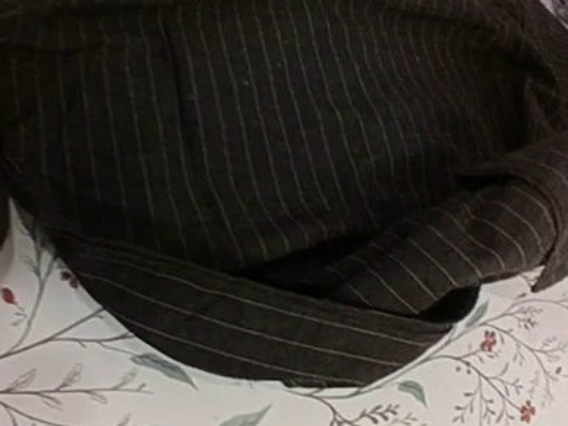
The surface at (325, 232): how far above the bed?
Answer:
2.2 cm
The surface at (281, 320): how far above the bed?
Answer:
4.7 cm
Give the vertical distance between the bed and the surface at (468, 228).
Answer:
7.3 cm
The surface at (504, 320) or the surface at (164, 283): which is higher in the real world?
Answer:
the surface at (164, 283)
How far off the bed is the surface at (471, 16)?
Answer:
3.2 cm
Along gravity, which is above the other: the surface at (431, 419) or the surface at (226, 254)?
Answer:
the surface at (226, 254)
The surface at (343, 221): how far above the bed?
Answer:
1.8 cm
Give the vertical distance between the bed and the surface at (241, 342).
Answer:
3.9 cm
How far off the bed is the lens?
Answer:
23.6 cm
